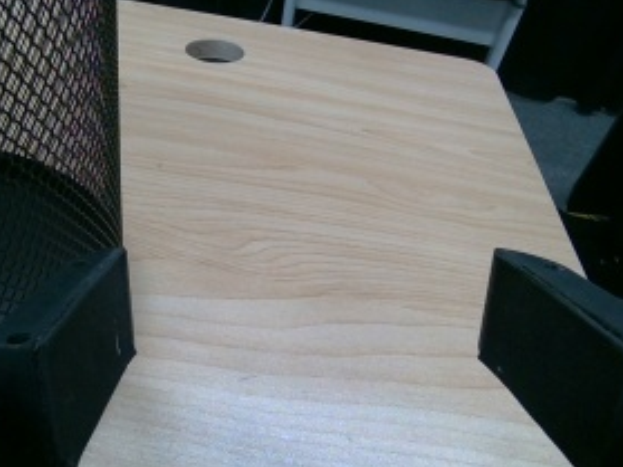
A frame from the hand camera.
From where the picture was taken, pixel x=315, y=302 is about 8.7 inches away.
The distance between the lens and pixel x=563, y=436 is 3.2 inches.
Of pixel x=52, y=380 and pixel x=411, y=271, the one sitting further away is pixel x=411, y=271.
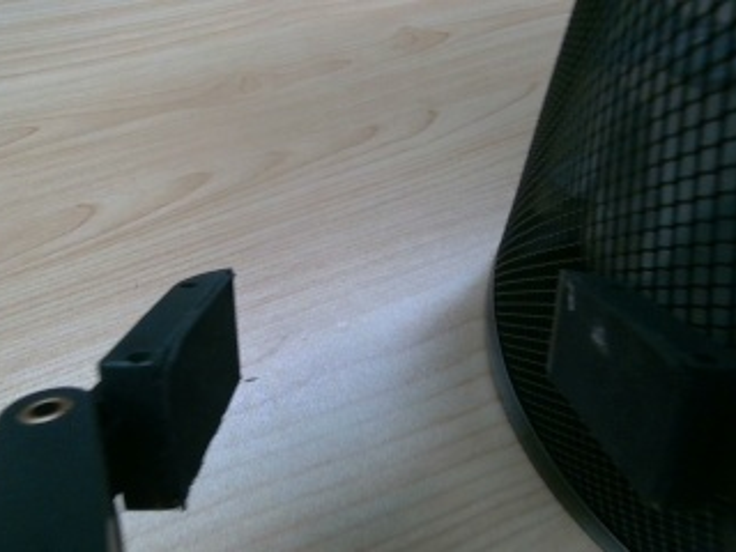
From where the picture was taken, pixel x=14, y=93 is about 9.7 inches away.
The distance between the lens and pixel x=290, y=362 is 6.8 inches.
Of pixel x=698, y=378 and pixel x=127, y=249, the one sitting further away is pixel x=127, y=249.
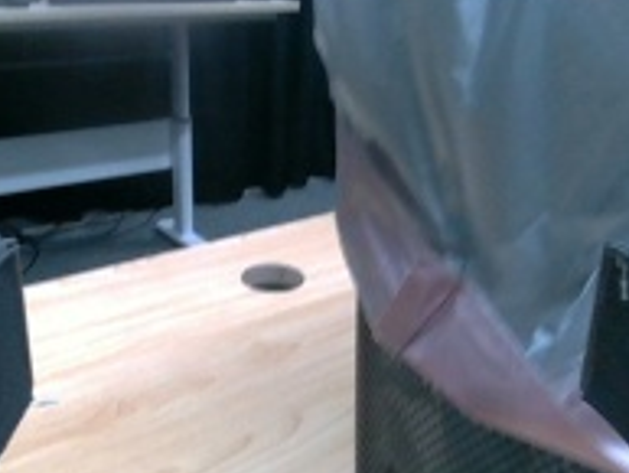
From where the picture was taken, the bag at x=624, y=92 is about 5.1 inches away.
The distance between the lens and pixel x=83, y=115 is 77.9 inches.
Of pixel x=249, y=363 and pixel x=523, y=187, the one sitting further away is pixel x=249, y=363.
